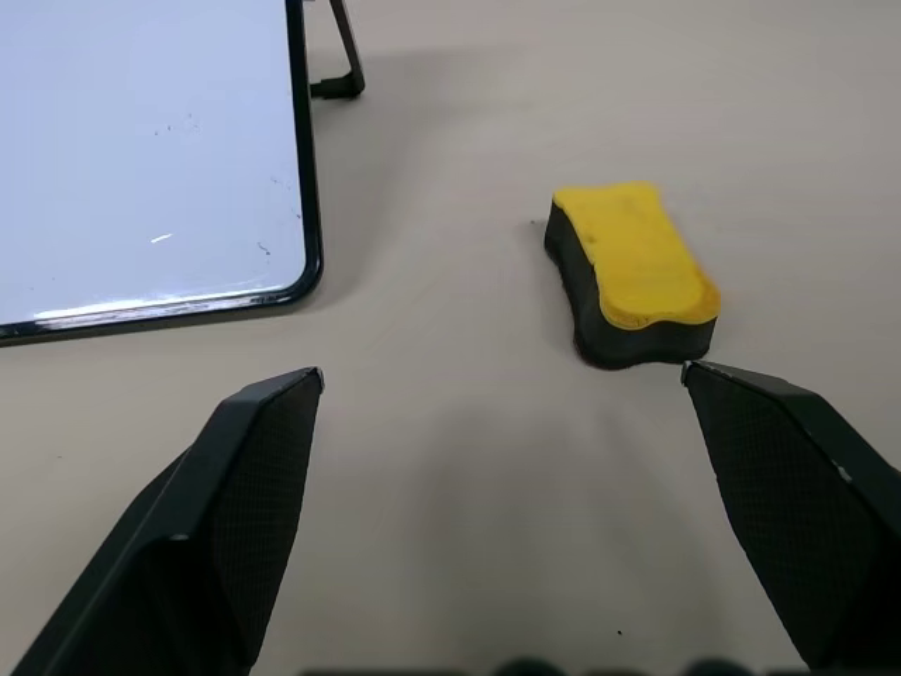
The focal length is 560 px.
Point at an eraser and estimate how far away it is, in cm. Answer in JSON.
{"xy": [629, 272], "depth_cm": 15.7}
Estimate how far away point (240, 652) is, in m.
0.07
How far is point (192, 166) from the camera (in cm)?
17.6
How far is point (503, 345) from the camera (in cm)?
17.0
